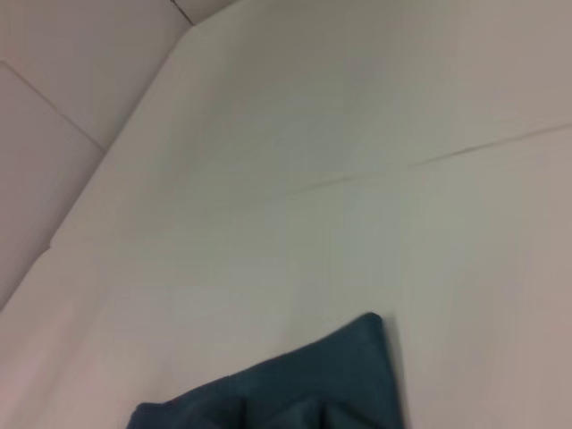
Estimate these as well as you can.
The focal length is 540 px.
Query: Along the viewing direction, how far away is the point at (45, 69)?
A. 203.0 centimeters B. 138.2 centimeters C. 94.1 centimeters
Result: C
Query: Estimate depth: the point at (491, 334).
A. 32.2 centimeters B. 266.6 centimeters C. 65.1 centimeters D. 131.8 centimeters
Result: A
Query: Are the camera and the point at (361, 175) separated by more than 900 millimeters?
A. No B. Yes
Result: A
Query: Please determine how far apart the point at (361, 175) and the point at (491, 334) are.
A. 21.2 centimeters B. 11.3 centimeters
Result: A
